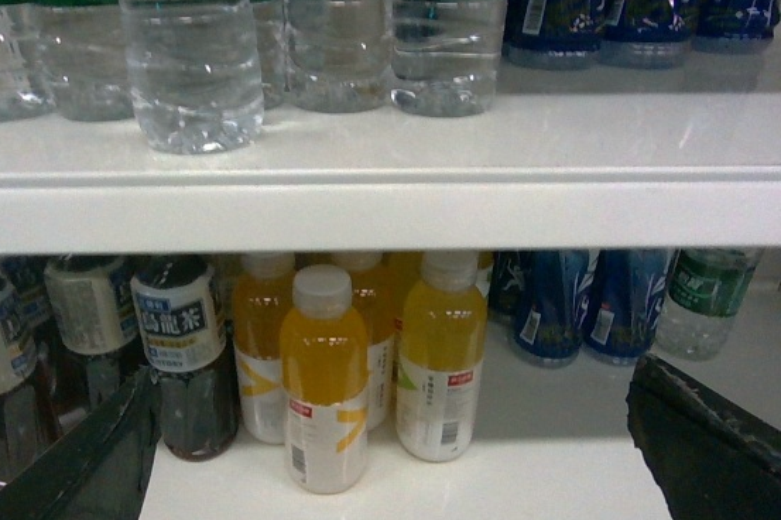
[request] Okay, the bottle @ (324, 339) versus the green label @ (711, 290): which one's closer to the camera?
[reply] bottle
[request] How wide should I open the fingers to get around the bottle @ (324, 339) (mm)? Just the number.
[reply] 60
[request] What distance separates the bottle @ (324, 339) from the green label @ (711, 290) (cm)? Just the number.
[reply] 40.8
